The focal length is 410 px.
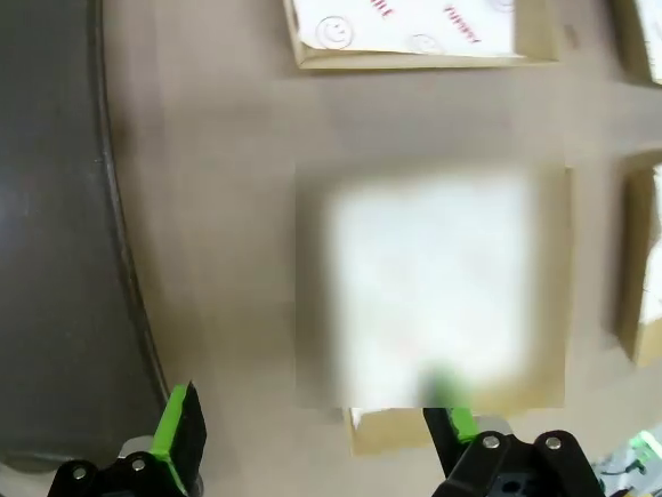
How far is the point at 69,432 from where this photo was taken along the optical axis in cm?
20.3

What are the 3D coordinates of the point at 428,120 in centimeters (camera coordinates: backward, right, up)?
(-19.9, 5.0, 6.5)

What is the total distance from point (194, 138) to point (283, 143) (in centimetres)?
4.2

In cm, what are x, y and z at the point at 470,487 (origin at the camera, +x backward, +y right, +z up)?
(-7.7, 3.1, -5.2)

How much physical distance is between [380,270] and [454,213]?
5.0 centimetres

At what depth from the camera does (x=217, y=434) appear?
21.9cm

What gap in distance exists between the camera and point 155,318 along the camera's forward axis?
19.7cm

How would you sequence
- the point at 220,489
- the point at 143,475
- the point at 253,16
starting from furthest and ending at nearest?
the point at 220,489 > the point at 253,16 > the point at 143,475

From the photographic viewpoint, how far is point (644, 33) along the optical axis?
0.179 meters

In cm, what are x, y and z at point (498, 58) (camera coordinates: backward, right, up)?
(-19.1, 8.9, 10.0)

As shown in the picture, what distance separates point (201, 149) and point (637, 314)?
0.950 feet

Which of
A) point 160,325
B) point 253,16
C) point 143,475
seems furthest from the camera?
point 160,325

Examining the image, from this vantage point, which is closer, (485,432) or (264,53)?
(485,432)

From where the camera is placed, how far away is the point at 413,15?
0.184 meters

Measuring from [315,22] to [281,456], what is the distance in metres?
0.241

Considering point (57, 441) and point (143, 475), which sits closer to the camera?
point (143, 475)

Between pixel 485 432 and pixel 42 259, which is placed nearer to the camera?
pixel 485 432

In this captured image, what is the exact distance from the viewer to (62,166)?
0.170 meters

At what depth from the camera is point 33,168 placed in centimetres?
16.7

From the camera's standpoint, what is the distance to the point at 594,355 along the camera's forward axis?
0.262 metres

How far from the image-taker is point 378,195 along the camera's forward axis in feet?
0.668

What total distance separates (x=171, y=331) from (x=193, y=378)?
1.17 inches

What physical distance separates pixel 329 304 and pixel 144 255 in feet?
0.318
